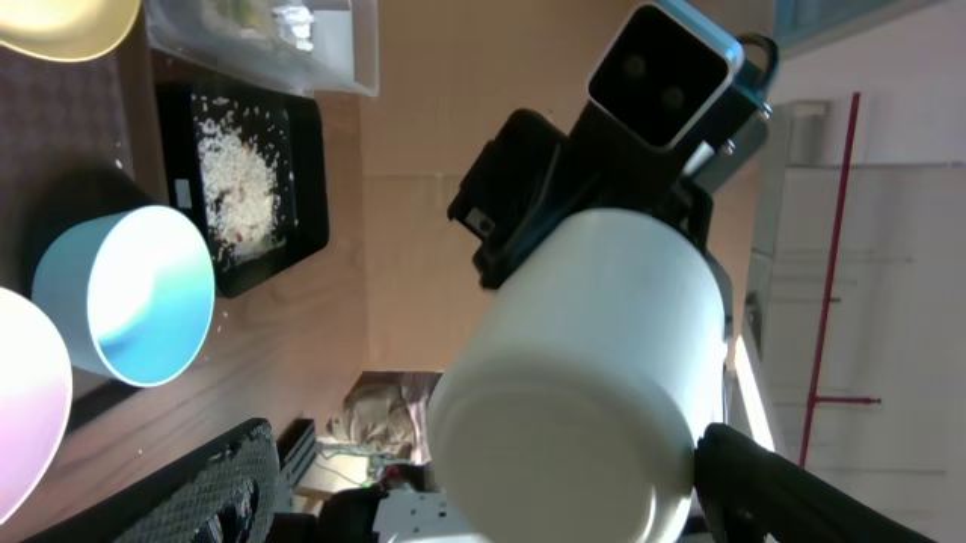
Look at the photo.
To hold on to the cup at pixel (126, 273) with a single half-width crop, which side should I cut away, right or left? right
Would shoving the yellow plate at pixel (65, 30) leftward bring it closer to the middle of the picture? no
